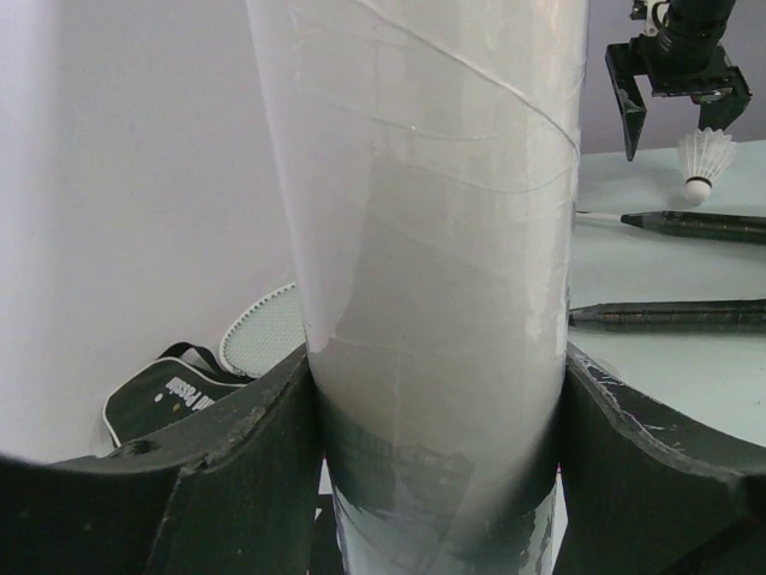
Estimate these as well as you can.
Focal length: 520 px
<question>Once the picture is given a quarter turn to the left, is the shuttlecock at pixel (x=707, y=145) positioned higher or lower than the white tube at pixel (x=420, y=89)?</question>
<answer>higher</answer>
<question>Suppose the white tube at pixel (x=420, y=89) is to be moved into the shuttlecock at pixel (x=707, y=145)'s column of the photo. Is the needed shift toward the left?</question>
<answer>no</answer>
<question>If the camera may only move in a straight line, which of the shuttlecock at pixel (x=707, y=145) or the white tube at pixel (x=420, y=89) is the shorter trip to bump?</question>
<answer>the white tube</answer>
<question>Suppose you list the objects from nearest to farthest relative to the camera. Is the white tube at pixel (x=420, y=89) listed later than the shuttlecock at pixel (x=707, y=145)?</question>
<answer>no</answer>
